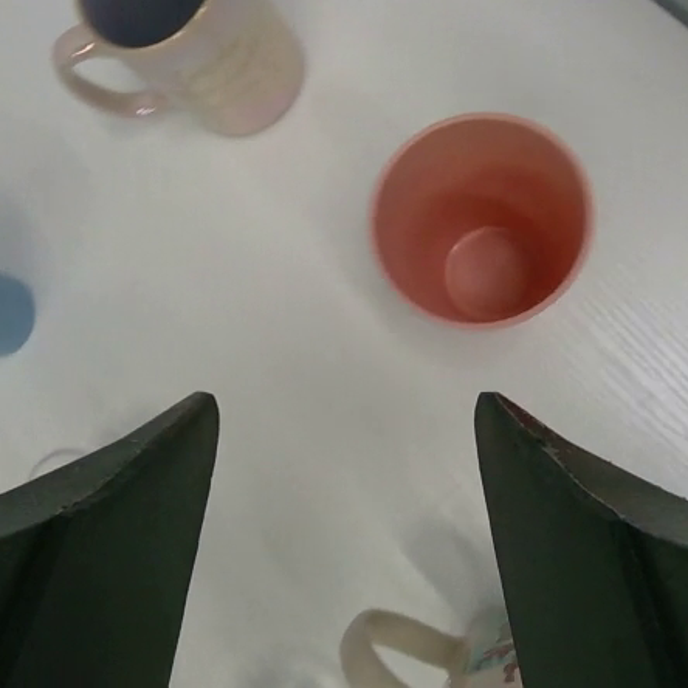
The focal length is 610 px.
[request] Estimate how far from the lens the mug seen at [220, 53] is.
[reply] Measured from the camera, the mug seen at [220, 53] is 324 mm away.
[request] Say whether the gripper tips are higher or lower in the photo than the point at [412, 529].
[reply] The gripper tips are higher in the photo.
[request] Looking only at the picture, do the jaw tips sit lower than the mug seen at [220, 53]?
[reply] Yes.
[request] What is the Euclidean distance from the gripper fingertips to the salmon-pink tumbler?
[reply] Measured at the fingertips, my distance to the salmon-pink tumbler is 216 mm.
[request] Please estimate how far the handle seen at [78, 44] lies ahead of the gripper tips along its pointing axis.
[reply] Only counting the approach direction, the handle seen at [78, 44] is forward of the fingertip plane by 252 mm.
